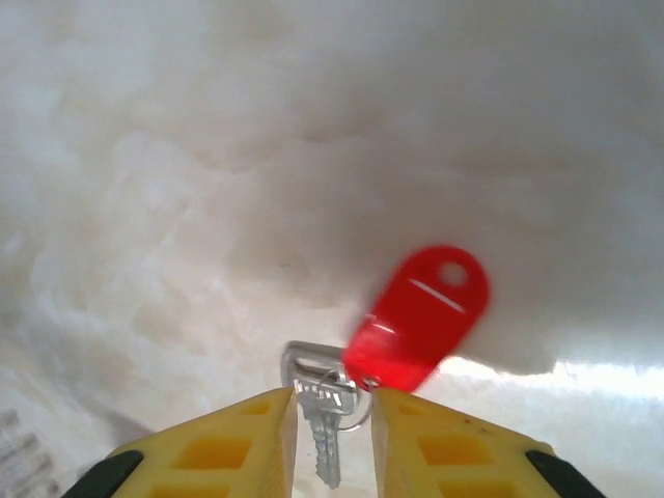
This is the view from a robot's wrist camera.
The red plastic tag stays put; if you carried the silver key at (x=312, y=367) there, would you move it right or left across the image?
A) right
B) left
A
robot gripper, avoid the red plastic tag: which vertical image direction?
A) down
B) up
A
